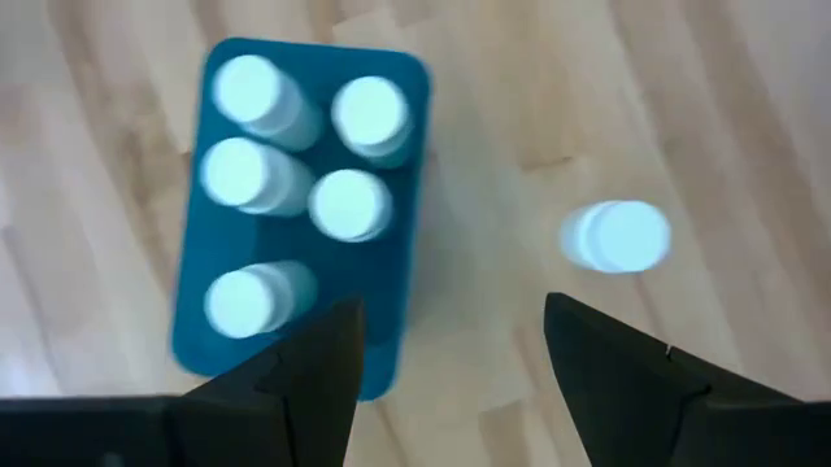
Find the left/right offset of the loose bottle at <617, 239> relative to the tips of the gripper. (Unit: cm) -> Right: 9.4cm
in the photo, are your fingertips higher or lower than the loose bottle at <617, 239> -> Lower
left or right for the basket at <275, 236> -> Left
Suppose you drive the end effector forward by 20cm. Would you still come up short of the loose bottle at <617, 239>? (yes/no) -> No
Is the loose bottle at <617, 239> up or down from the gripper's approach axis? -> Down
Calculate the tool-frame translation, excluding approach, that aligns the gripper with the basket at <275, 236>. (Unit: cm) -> Left: 11.4cm, down: 4.6cm
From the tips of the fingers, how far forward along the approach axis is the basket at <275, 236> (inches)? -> 7.4in
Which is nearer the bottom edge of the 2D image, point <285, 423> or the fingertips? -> Point <285, 423>
